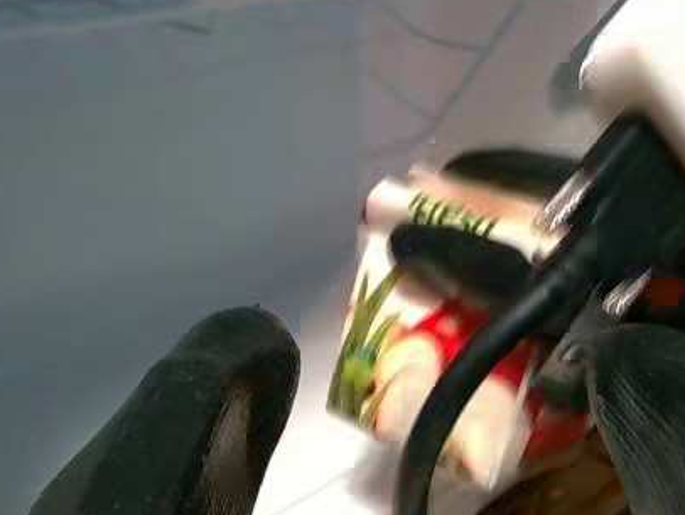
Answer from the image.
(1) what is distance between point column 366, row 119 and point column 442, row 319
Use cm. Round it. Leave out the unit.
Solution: 28
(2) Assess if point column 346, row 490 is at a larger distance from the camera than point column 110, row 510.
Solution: Yep.
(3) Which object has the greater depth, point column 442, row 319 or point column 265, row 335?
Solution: point column 442, row 319
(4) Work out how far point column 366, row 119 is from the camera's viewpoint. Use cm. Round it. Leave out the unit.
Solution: 42
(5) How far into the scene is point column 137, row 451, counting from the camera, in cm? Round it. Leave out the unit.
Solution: 7
